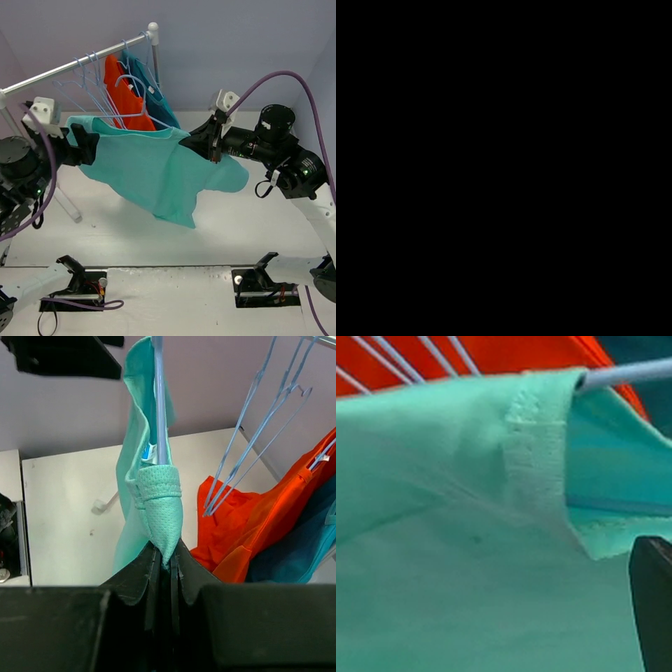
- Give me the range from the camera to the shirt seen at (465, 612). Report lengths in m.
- Depth: 0.24 m.
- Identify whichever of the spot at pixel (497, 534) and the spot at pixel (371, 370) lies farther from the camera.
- It would be the spot at pixel (371, 370).
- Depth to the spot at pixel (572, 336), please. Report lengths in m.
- I'd estimate 0.40 m.
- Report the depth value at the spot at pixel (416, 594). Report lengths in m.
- It's roughly 0.23 m from the lens.
